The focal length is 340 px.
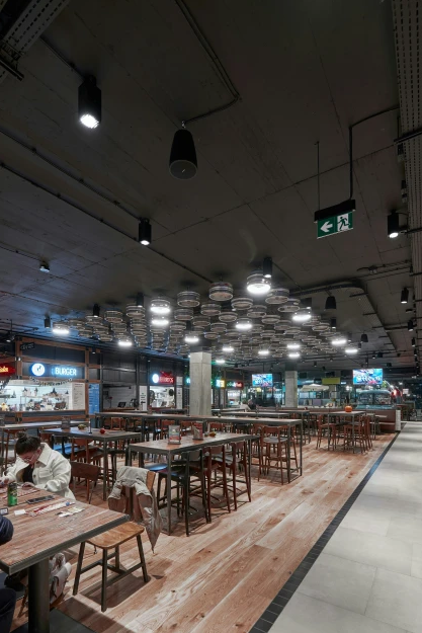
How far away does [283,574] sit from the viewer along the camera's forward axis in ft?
9.79

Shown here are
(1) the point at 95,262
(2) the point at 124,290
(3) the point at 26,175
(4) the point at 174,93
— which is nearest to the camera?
(4) the point at 174,93

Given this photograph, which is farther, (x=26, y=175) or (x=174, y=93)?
(x=26, y=175)

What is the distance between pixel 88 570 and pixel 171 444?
1687 millimetres

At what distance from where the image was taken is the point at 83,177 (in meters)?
3.50

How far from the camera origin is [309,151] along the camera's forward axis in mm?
3183

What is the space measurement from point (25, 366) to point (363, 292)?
39.7ft

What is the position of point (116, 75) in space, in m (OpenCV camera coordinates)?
(-0.65, -1.65, 2.39)

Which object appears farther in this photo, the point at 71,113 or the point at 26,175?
the point at 26,175

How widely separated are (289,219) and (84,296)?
16.9 feet

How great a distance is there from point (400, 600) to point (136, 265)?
17.4ft

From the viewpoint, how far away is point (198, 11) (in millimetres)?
2033

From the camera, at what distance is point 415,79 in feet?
7.62

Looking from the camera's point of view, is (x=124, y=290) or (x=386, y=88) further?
(x=124, y=290)

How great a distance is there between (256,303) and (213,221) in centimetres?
351

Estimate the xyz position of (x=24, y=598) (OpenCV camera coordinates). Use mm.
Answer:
(-1437, 2171, 2493)

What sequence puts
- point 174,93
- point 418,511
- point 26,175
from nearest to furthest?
point 174,93 < point 26,175 < point 418,511

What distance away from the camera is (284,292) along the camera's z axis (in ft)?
18.0

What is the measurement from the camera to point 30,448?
301cm

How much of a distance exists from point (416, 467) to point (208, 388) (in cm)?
594

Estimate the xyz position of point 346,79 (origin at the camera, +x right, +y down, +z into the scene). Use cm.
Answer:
(95, -166, 248)

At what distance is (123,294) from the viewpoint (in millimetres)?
7502

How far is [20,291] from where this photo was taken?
747 centimetres
